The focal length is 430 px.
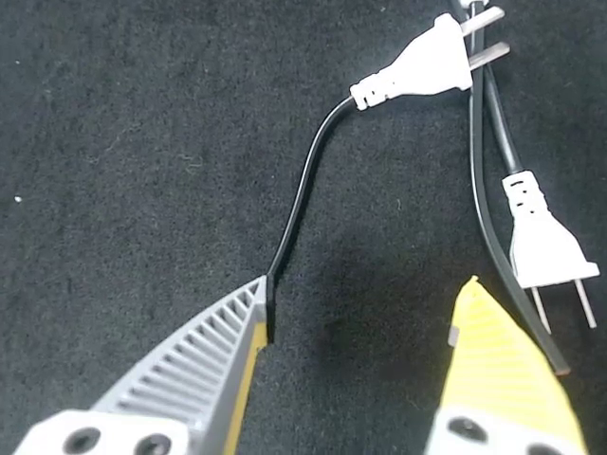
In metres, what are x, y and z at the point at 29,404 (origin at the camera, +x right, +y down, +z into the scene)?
(-0.096, 0.067, 0.158)

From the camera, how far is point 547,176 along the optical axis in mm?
151

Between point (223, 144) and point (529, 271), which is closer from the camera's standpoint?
point (529, 271)

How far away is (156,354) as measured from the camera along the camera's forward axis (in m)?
0.093

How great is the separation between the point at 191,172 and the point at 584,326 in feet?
0.481

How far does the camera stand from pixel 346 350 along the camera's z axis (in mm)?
150

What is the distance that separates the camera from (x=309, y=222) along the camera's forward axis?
15.6cm

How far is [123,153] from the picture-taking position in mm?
165

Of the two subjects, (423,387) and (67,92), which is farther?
(67,92)

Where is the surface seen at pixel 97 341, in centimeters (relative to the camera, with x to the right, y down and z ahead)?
(-7.1, 4.4, 15.8)

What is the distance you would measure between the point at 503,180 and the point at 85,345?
161mm

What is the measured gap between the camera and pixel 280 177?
0.159m

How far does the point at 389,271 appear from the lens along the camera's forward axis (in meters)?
0.152

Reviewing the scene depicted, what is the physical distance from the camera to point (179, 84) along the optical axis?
0.544ft

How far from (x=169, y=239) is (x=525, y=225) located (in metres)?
0.123

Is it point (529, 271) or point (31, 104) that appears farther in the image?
point (31, 104)

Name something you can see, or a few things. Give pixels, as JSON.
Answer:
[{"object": "cord", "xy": [296, 214]}]

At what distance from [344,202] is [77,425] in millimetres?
108
